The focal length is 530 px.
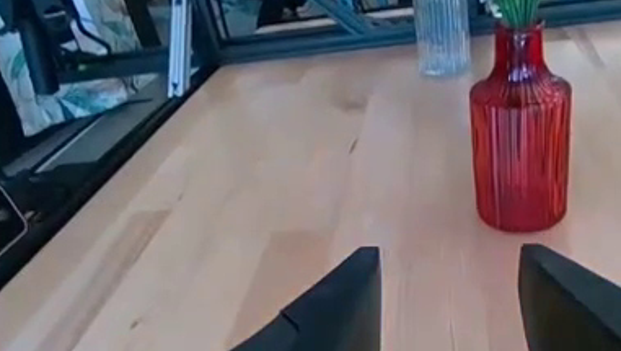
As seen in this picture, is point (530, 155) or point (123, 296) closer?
point (530, 155)

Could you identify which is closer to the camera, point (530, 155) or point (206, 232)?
point (530, 155)

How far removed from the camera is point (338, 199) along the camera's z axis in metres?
0.387

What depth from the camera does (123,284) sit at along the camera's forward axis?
35.8 cm

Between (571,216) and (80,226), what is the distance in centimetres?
36.2

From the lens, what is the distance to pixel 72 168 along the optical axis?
541mm

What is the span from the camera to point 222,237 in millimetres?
378

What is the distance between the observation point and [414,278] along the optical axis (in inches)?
11.72

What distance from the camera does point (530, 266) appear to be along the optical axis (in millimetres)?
93

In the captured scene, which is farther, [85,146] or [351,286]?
[85,146]

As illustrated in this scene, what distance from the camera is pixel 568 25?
64.4 cm

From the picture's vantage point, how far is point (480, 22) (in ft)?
2.164

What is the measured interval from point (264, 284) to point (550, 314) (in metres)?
0.255

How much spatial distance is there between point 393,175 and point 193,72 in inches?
17.25

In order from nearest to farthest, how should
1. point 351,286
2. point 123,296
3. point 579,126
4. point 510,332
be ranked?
point 351,286, point 510,332, point 123,296, point 579,126

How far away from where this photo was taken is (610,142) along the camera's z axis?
0.375 meters

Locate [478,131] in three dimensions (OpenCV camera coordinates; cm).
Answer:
(10.2, -2.7, 30.9)

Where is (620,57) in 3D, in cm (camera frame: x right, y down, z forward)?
(32.4, -12.4, 51.3)

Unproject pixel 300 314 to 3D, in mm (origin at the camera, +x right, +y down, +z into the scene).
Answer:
(-1, 19, 75)

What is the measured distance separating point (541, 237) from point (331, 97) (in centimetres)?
31.1

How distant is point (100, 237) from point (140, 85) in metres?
0.390

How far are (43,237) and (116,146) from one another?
151 mm

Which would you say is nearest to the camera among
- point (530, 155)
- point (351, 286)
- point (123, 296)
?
point (351, 286)
